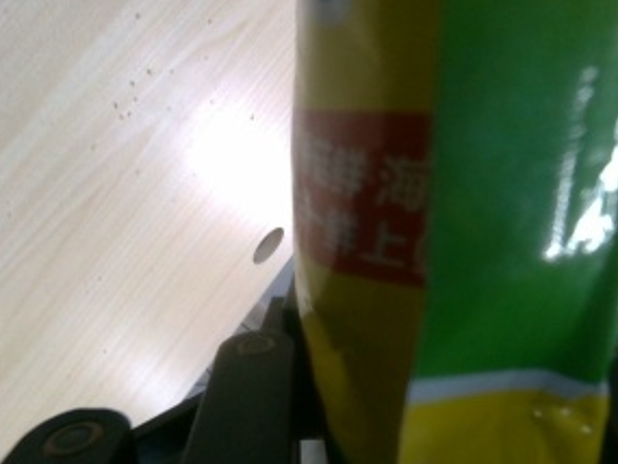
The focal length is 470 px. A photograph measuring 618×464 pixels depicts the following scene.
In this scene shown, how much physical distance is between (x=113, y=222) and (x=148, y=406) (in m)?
0.331

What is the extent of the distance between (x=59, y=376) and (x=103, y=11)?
0.287 metres

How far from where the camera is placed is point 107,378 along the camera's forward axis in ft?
1.451

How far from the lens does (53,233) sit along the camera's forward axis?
281mm

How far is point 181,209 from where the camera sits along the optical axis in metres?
0.369

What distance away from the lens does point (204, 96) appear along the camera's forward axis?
310mm

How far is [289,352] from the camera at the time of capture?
79mm

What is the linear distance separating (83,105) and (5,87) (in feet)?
0.121

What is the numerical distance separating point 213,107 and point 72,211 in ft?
0.356

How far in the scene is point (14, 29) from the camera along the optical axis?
0.196 metres

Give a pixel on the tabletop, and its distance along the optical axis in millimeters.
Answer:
(40, 215), 266 millimeters

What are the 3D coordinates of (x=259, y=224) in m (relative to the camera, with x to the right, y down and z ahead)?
(-0.051, -0.008, 0.505)

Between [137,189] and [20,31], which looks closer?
[20,31]

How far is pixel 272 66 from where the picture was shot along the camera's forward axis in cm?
34.6

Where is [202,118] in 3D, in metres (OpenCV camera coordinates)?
(-0.069, -0.075, 0.322)

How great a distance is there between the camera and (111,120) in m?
0.261

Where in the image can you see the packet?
(475,215)

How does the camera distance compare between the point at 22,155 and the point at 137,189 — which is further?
the point at 137,189

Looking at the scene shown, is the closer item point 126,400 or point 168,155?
point 168,155
